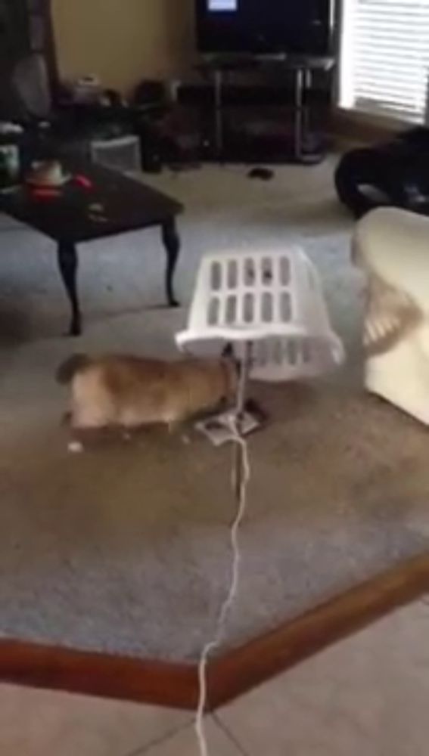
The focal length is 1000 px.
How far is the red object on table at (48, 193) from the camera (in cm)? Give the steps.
Endpoints: (31, 193), (62, 193)
Physical size ≈ 11.1 cm
Size in pixels = 62 - 31 = 31 px
Depth = focal length * physical size / size in pixels = 1000 * 11.1 / 31 = 358.1 cm
